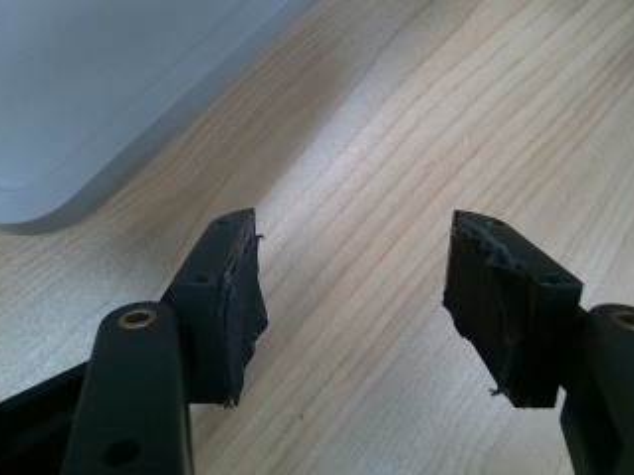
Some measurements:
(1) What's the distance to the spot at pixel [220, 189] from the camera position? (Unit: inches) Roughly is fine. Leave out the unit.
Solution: 5
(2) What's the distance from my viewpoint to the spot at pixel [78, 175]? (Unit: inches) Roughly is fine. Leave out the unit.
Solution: 5
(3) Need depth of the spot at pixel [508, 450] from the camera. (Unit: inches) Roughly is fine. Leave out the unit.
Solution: 5
